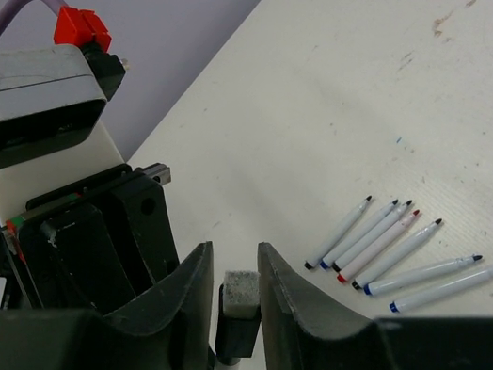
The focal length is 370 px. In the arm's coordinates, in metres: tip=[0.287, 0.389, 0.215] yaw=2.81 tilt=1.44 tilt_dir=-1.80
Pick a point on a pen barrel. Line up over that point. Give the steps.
Pen barrel: pixel (411, 277)
Where the gripper would land: (394, 314)
Offset right in the image ~ 0.020 m
Offset up in the image ~ 0.024 m
Image right, in the arm's axes = (cos(yaw), sin(yaw)) = (cos(2.81), sin(2.81)) = (-0.946, 0.326)
Image up, in the arm's axes = (-sin(yaw), cos(yaw)) = (-0.326, -0.946)
Move = offset right * image right + offset up * image up = 0.020 * (-0.946, 0.326) + 0.024 * (-0.326, -0.946) = (-0.027, -0.016) m
Target = tip + move = (0.287, 0.389) + (-0.027, -0.016) = (0.260, 0.373) m
Length of the move = sqrt((-0.027)**2 + (-0.016)**2) = 0.031 m
Already lined up (within 0.02 m)? 0.031 >= 0.02, so no
